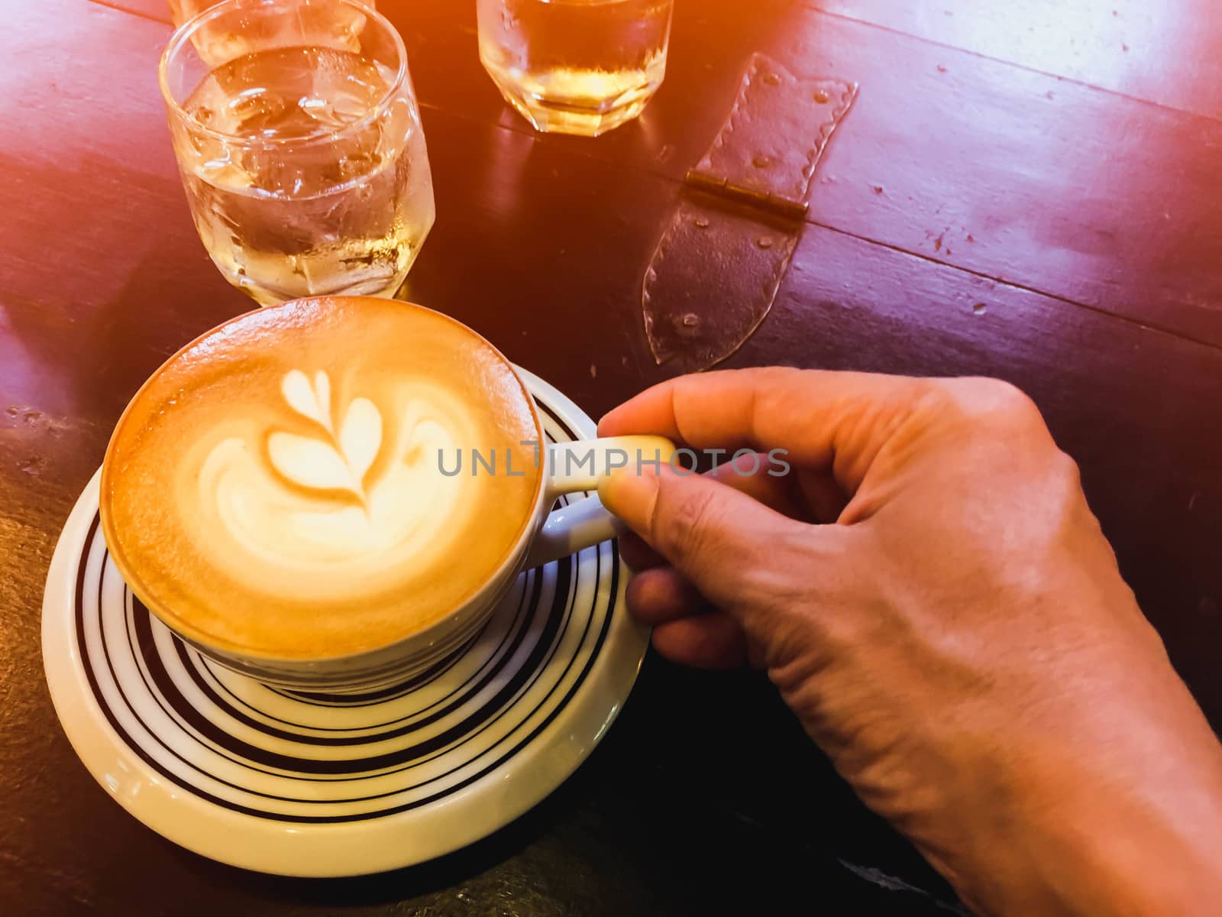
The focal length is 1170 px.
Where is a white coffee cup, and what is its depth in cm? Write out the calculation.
Pixel: (493, 586)
Edges: (185, 639), (674, 449)
Span in pixels = sqrt((674 - 185)**2 + (639 - 449)**2) = 525 px
Physical span ~ 12.3 cm
Distance from the camera = focal length * physical span / span in pixels = 1170 * 12.3 / 525 = 27.4 cm
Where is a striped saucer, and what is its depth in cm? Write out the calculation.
Pixel: (327, 743)
Edges: (67, 733), (629, 688)
Span in pixels = sqrt((629 - 67)**2 + (733 - 688)**2) = 564 px
Physical span ~ 13.3 cm
Distance from the camera = focal length * physical span / span in pixels = 1170 * 13.3 / 564 = 27.6 cm
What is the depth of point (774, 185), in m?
0.406
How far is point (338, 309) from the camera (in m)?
0.300
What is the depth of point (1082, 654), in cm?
25.2
